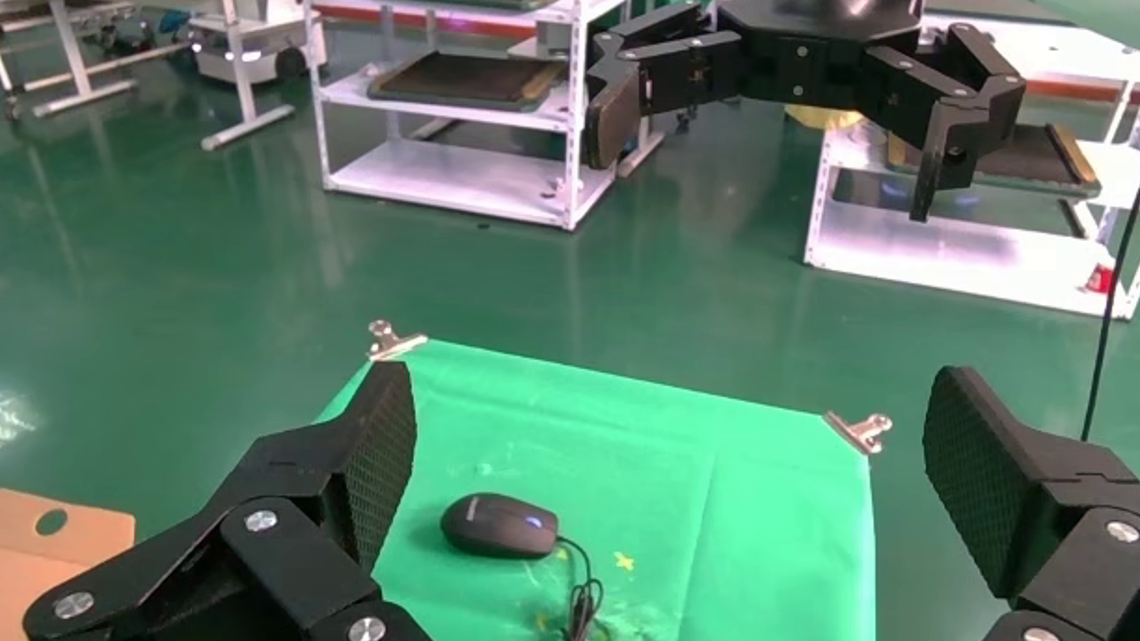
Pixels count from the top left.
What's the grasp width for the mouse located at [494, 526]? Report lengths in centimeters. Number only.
5.9

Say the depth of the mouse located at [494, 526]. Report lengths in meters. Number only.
0.786

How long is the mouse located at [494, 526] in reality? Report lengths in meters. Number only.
0.113

